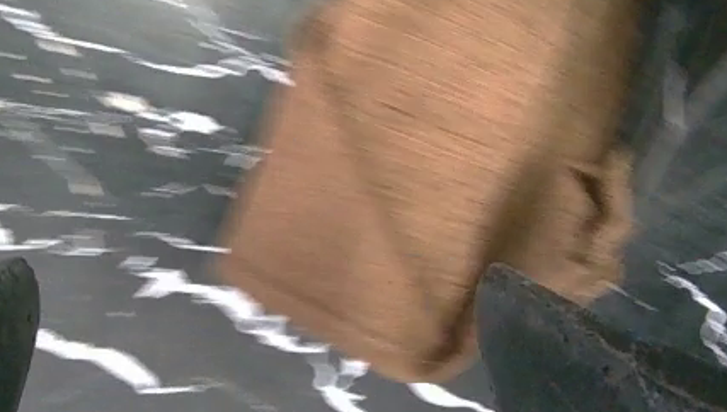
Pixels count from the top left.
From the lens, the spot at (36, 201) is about 23.2 centimetres away.
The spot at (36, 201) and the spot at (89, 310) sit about 4.3 centimetres from each other.
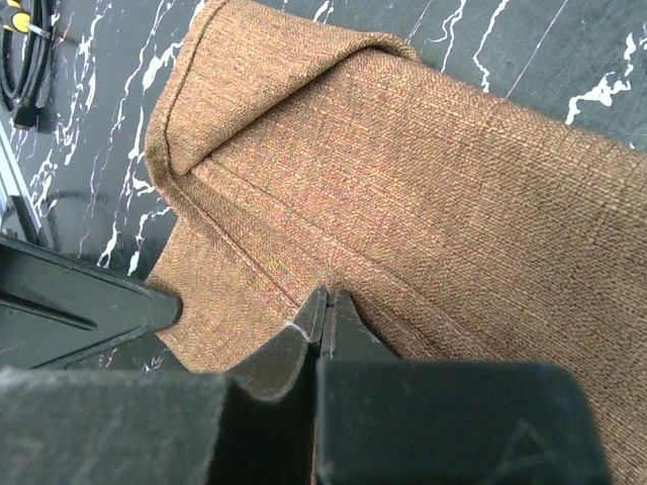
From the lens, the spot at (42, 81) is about 39.7 centimetres away.
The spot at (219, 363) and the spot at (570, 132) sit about 15.2 centimetres from each other.
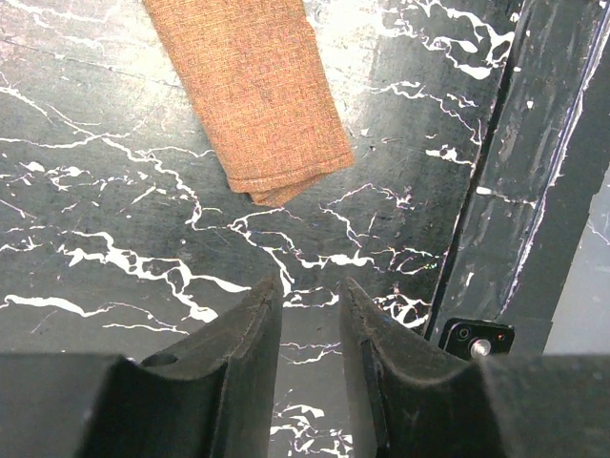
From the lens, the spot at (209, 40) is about 23.5 centimetres away.
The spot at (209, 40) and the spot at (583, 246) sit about 35.7 centimetres from each other.
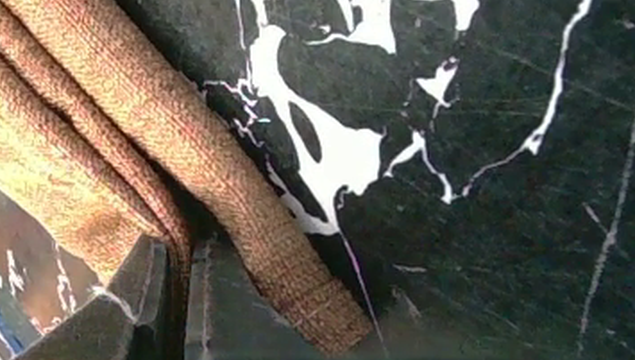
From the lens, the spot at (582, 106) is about 8.3 centimetres away.
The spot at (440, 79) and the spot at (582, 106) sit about 1.8 centimetres from each other.
